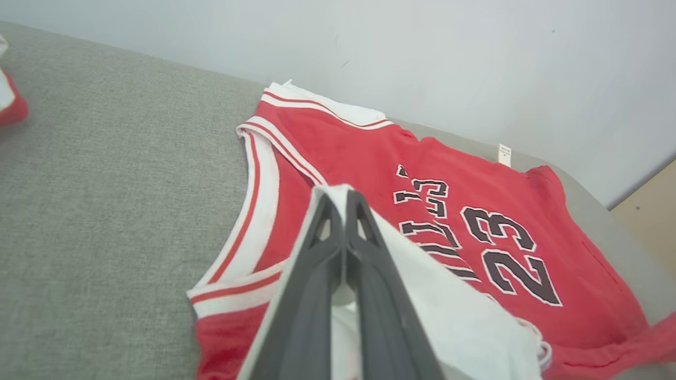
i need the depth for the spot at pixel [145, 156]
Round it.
The depth is 20 cm.

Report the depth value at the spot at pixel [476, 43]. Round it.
59 cm or so.

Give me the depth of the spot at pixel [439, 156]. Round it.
Somewhere near 37 cm.

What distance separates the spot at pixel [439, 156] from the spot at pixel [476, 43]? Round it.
They're about 35 cm apart.

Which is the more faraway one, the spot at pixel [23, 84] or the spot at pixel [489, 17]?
The spot at pixel [489, 17], by depth.

